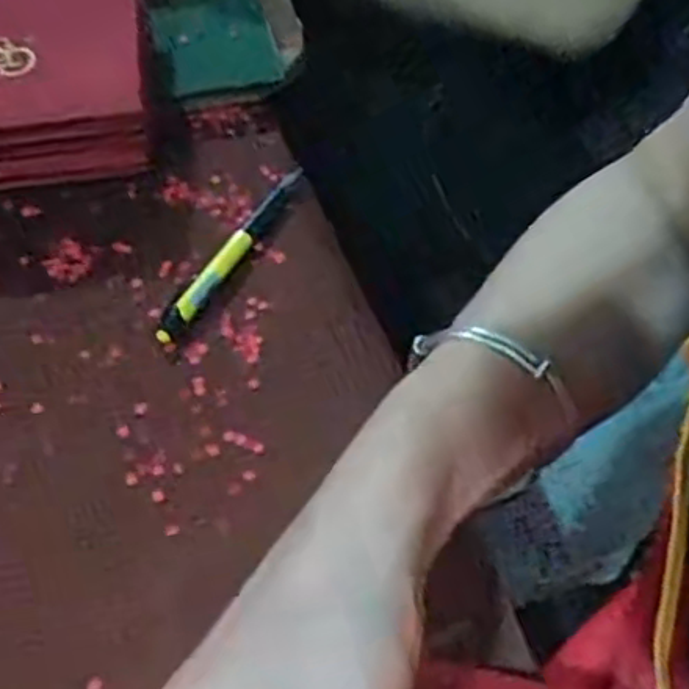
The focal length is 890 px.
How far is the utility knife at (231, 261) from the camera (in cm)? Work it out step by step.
Edge pixels: (302, 170), (158, 341)
Real span parallel to the image plane ≈ 11.4 cm
Span in pixels = √((302 - 158)² + (341 - 170)²) = 224 px
Distance from the camera = focal length · real span / span in pixels = 890 · 11.4 / 224 = 45.3 cm
